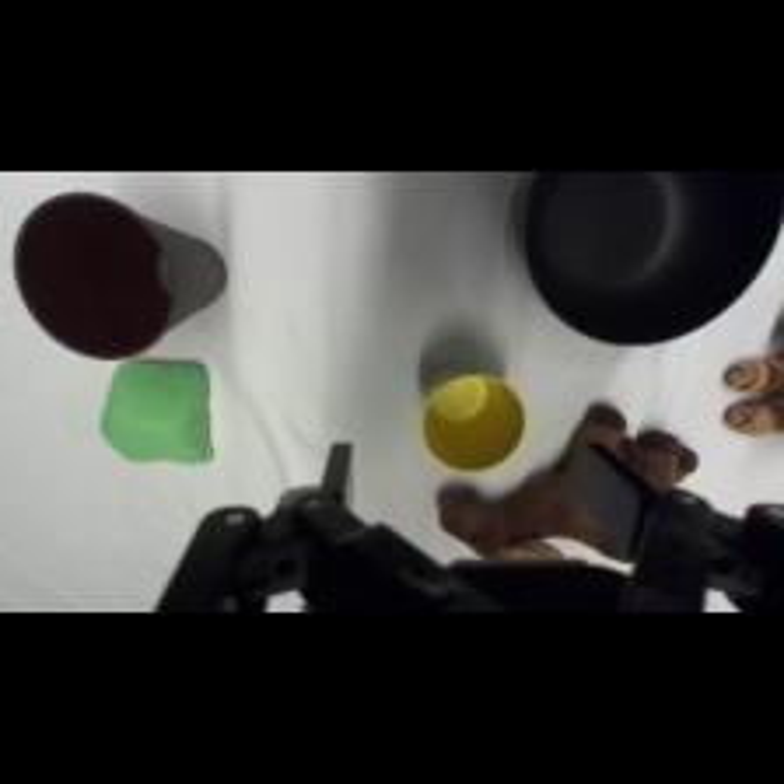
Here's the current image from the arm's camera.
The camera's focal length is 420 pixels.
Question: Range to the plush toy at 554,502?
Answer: That's 37.4 centimeters.

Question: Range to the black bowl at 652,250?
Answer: That's 35.1 centimeters.

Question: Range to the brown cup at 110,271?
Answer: That's 31.3 centimeters.

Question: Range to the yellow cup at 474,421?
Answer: That's 38.4 centimeters.

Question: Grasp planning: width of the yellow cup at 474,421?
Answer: Somewhere near 8.3 centimeters.

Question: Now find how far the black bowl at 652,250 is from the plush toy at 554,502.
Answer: About 22.8 centimeters.

